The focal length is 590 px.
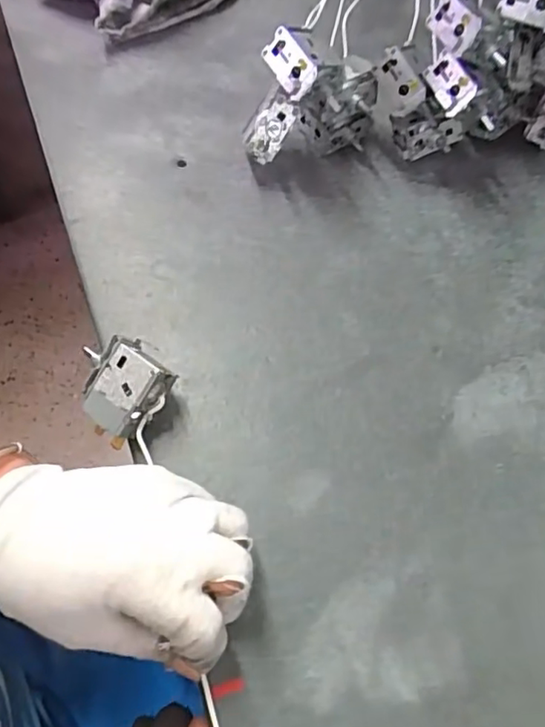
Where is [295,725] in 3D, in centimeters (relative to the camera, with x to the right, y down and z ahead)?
(1.1, 16.9, 27.3)

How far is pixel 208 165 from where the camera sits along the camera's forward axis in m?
0.43

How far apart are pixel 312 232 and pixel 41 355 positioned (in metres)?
0.91

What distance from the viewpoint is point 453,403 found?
35.1 centimetres

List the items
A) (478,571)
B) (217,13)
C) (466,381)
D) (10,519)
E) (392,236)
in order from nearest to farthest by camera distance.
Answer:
1. (10,519)
2. (478,571)
3. (466,381)
4. (392,236)
5. (217,13)

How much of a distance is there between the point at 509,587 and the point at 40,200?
129.8 centimetres

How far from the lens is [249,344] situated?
0.36 m

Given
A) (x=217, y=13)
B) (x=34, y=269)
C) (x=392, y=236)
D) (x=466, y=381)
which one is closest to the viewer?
(x=466, y=381)

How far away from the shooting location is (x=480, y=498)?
325 millimetres

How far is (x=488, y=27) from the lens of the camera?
352 mm

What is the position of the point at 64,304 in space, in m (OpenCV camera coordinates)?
(-0.424, -0.121, 1.198)

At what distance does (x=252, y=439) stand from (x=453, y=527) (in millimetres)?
119

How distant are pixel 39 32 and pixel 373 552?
0.49m

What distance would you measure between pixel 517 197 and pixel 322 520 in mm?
271

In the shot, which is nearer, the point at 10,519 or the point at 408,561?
the point at 10,519

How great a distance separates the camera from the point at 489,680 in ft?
0.93

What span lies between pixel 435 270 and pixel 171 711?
303 millimetres

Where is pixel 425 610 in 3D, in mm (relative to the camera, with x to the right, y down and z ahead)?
(77, 125, 298)

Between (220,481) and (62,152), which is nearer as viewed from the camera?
(220,481)

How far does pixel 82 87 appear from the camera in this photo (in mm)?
471

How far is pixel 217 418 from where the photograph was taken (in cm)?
34.3

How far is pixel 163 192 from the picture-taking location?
42.3cm
